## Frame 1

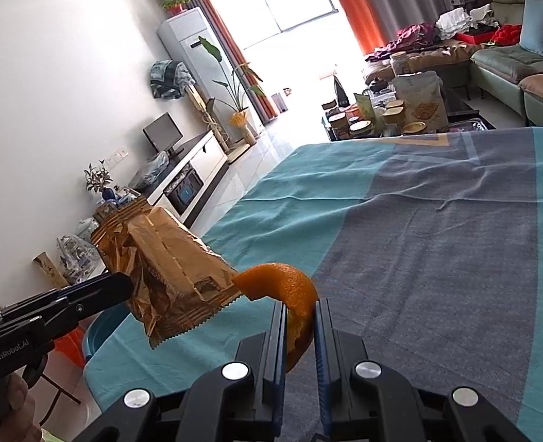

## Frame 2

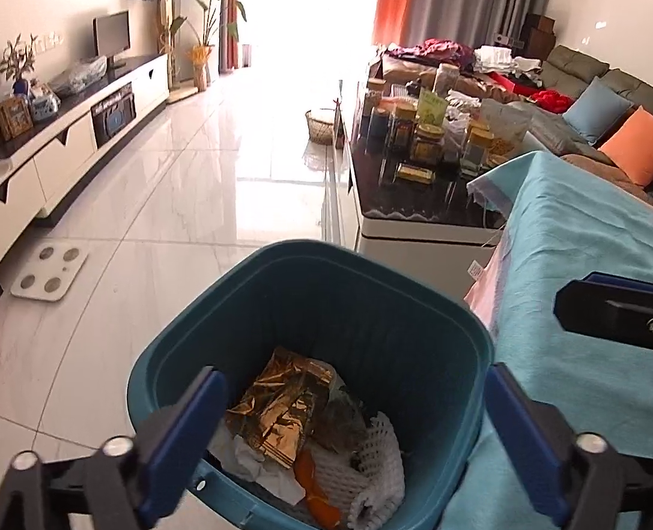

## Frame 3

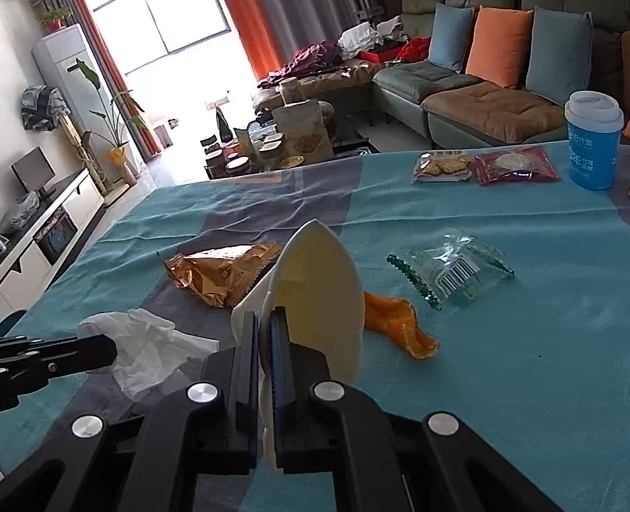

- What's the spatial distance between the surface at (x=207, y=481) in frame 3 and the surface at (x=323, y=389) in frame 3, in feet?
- 0.4 ft
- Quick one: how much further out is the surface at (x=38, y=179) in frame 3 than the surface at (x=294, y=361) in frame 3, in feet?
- 7.0 ft
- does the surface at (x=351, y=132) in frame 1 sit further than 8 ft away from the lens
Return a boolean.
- false
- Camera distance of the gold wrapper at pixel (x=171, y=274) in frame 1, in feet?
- 0.6 ft
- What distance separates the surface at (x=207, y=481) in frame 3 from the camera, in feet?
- 0.5 ft
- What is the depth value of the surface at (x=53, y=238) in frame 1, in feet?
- 5.4 ft
